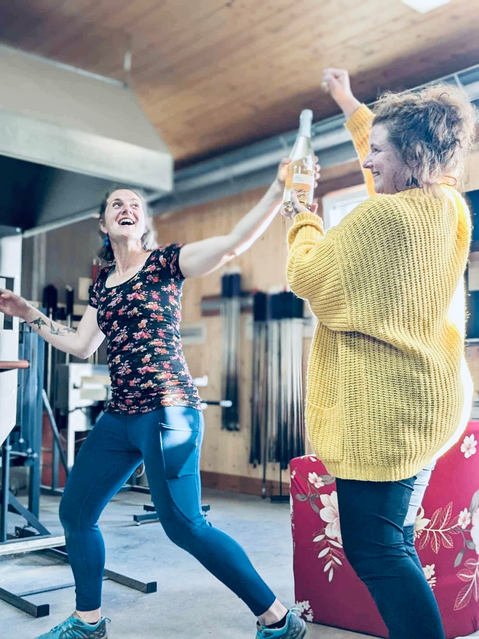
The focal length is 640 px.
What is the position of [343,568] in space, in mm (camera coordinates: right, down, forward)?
(349, 835, 2135)

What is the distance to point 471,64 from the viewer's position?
3.94 meters

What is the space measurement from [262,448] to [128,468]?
135 inches

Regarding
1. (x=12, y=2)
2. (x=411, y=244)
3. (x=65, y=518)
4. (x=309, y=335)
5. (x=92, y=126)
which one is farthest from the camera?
(x=309, y=335)

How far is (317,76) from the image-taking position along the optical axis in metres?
4.18

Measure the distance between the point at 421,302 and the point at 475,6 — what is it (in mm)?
2790

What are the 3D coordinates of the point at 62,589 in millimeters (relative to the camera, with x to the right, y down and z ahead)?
(-747, 1138, 2678)

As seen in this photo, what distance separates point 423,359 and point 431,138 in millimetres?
451

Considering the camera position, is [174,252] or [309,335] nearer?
[174,252]

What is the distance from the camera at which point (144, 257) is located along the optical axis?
1985 millimetres

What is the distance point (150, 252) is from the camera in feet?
6.45

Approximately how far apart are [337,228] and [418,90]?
2.01 ft

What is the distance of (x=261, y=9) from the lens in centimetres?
347

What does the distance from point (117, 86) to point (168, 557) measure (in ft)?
10.1

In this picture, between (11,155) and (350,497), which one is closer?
(350,497)

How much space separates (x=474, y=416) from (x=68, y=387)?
3217mm

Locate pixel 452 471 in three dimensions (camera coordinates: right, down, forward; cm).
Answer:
(69, 49, 206)

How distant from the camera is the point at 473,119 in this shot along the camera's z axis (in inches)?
53.5

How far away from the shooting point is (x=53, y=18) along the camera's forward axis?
3604 mm

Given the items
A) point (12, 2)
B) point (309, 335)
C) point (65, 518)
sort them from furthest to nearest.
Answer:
point (309, 335)
point (12, 2)
point (65, 518)

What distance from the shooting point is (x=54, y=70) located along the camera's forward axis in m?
4.11

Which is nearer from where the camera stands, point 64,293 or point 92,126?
point 92,126

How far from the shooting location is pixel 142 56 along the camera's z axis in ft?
13.1
